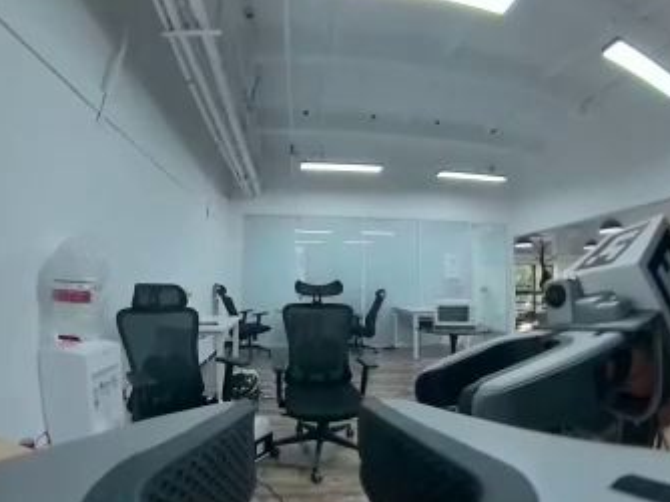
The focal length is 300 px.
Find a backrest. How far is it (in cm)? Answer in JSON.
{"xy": [317, 332], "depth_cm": 219.7}
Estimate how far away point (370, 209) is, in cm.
540.2
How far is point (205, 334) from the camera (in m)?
2.574
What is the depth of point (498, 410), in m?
0.119
